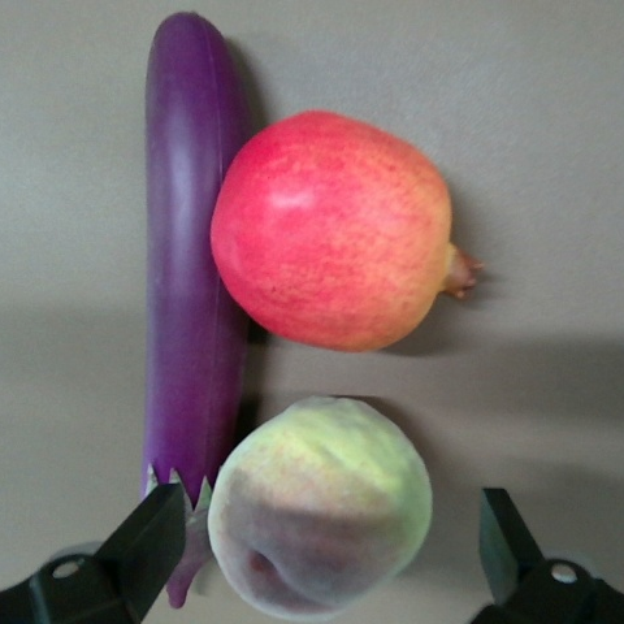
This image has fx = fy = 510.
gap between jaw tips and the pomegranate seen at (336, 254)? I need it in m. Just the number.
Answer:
0.081
